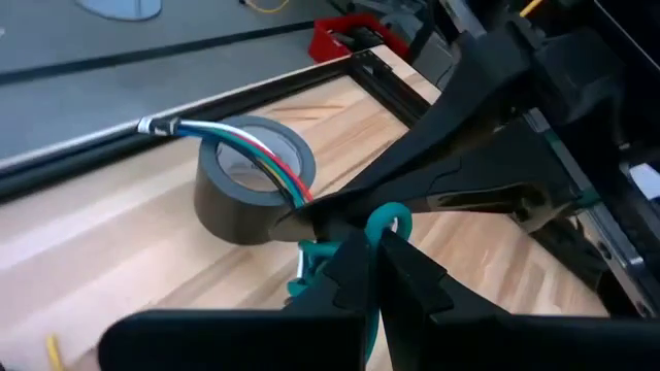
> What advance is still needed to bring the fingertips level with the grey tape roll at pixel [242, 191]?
16.0 centimeters from the fingertips.
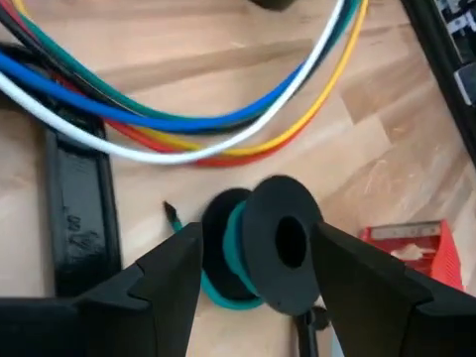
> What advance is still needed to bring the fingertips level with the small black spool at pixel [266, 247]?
3.3 centimeters from the fingertips.
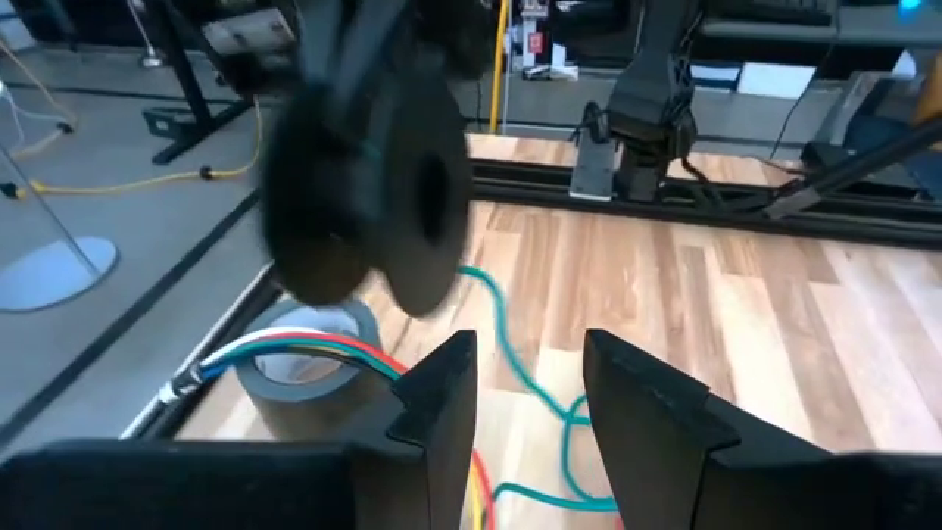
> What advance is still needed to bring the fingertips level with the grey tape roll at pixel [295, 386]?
18.3 centimeters from the fingertips.
